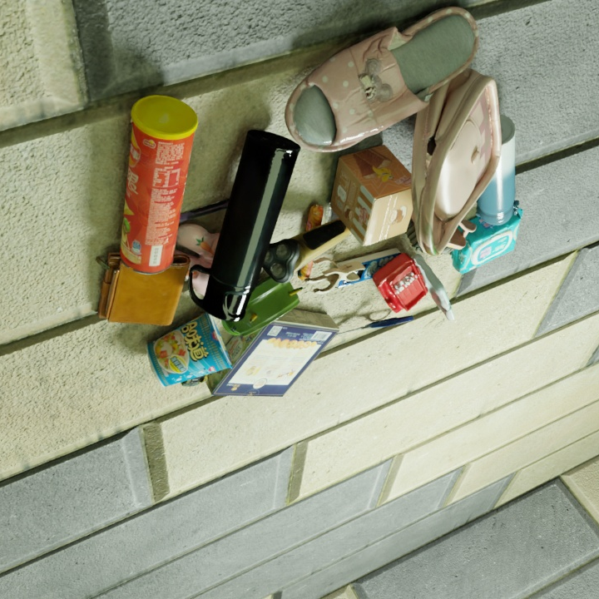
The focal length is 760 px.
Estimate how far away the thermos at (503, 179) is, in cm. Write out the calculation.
Edges: (503, 115), (491, 226)
True span across the line of sight ≈ 17.8 cm
Span in pixels = √((503 − 491)² + (226 − 115)²) = 112 px
Depth = focal length × true span / span in pixels = 760 × 17.8 / 112 = 120.8 cm
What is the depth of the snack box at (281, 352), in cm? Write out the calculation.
Edges: (210, 390), (337, 326)
True span across the line of sight ≈ 24.4 cm
Span in pixels = √((337 − 210)² + (390 − 326)²) = 142 px
Depth = focal length × true span / span in pixels = 760 × 24.4 / 142 = 130.6 cm
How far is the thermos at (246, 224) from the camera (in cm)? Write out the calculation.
Edges: (276, 134), (216, 317)
True span across the line of sight ≈ 24.5 cm
Span in pixels = √((276 − 216)² + (317 − 134)²) = 193 px
Depth = focal length × true span / span in pixels = 760 × 24.5 / 193 = 96.5 cm
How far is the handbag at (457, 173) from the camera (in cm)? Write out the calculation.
Edges: (459, 74), (459, 248)
True span across the line of sight ≈ 23.2 cm
Span in pixels = 248 − 74 = 174 px
Depth = focal length × true span / span in pixels = 760 × 23.2 / 174 = 101.3 cm
